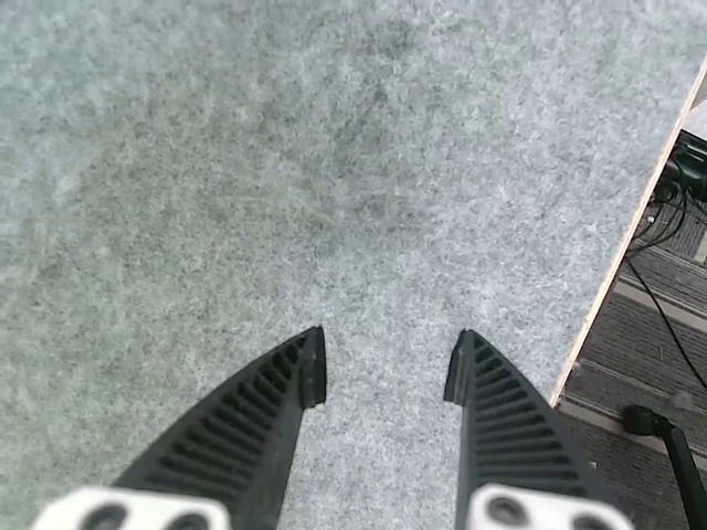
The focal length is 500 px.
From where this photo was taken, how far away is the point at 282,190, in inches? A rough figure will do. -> Somewhere near 6 in.
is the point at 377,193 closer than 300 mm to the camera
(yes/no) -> yes
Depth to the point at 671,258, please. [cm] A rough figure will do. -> Roughly 97 cm.
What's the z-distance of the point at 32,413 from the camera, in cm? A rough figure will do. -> Roughly 16 cm.
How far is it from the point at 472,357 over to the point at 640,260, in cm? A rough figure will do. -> Around 99 cm, point to point.
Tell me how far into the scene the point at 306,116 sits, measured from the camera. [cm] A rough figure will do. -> About 16 cm.
